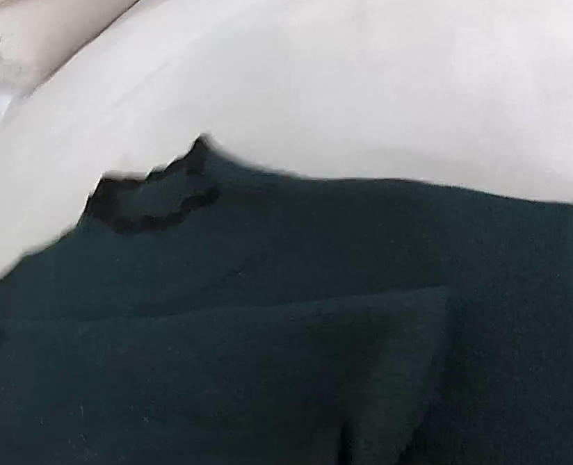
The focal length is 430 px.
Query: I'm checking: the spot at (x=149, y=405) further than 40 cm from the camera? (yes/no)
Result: no
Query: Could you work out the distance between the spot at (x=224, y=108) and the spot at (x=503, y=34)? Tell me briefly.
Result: ~18.9 cm
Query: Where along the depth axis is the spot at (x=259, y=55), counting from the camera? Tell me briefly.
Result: 33.0 cm, roughly.
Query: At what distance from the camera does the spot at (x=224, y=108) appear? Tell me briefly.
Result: 28.9 cm.
